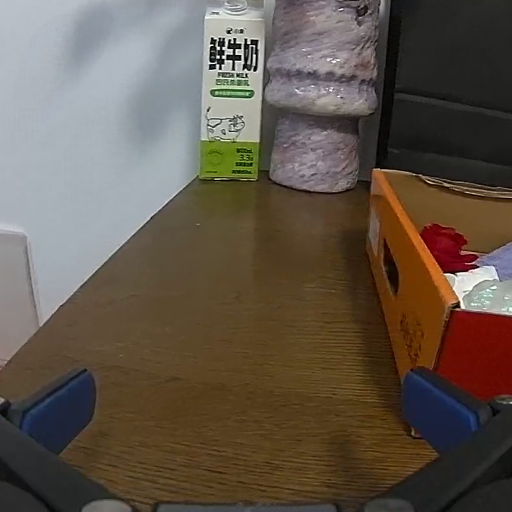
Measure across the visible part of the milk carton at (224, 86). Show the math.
Physical size ≈ 7.1 cm
Opposite edges: (202, 86), (263, 88)
Size in the image = √((263 - 202)² + (88 - 86)²) = 61 px
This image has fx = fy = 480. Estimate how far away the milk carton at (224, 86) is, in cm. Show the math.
Depth = focal length · physical size / size in the image = 480 · 7.1 / 61 = 55.9 cm
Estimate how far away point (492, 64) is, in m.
0.464
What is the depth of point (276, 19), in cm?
50.3
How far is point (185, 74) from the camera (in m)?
0.645
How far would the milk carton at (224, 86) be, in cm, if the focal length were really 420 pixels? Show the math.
Depth = focal length · physical size / size in the image = 420 · 7.1 / 61 = 48.9 cm
